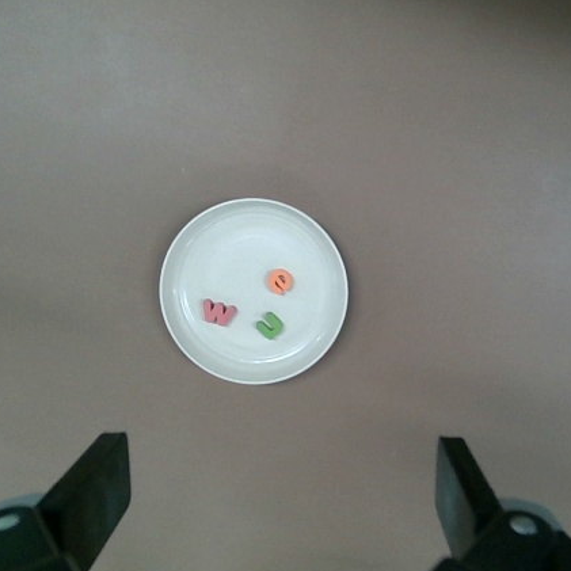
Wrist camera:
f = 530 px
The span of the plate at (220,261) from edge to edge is 199 millimeters.
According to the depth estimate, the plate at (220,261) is 570 millimeters from the camera.
